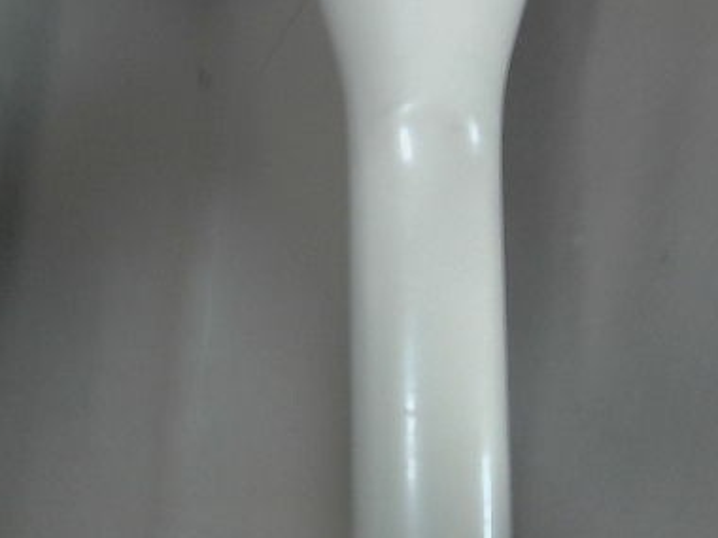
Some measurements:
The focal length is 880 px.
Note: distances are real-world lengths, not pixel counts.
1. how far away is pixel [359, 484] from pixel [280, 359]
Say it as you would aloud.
Ten centimetres
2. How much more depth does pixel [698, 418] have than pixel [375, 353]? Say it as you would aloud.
Eleven centimetres
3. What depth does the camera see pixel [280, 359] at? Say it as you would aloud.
Twenty-three centimetres
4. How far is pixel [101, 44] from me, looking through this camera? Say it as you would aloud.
Twenty-one centimetres
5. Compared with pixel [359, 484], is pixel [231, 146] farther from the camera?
Yep
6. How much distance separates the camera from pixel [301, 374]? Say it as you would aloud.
Twenty-three centimetres
